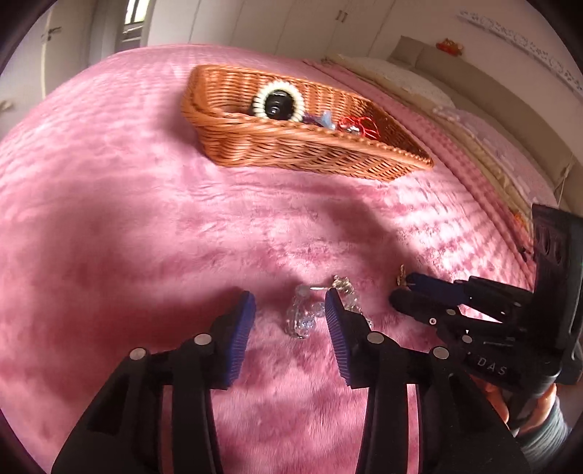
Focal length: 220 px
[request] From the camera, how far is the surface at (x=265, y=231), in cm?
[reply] 15.2 centimetres
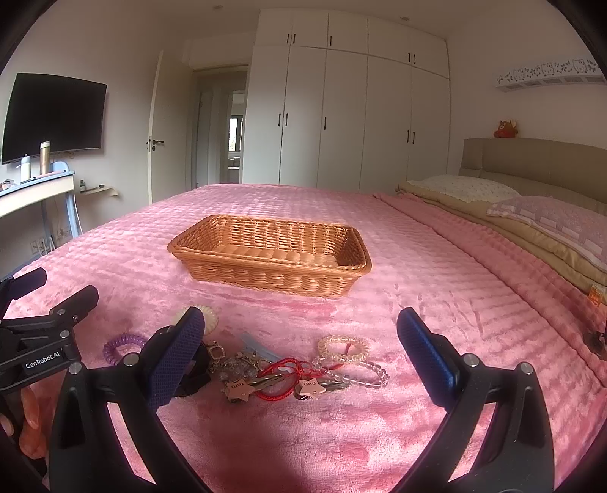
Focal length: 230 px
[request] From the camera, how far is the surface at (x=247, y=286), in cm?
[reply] 32.4 centimetres
